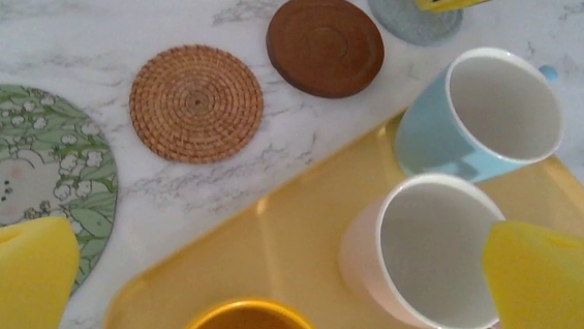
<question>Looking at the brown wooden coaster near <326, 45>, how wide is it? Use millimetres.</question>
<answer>Roughly 108 millimetres.</answer>
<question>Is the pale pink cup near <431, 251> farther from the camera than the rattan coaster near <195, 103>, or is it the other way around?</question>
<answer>The rattan coaster.</answer>
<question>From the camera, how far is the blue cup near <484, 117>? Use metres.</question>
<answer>Roughly 0.310 metres.</answer>
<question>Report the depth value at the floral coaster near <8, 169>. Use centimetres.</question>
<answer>Roughly 28.5 centimetres.</answer>
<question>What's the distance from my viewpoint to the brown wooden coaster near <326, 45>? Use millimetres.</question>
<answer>Roughly 373 millimetres.</answer>
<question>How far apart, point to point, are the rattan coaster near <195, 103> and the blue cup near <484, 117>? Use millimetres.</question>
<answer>Roughly 227 millimetres.</answer>
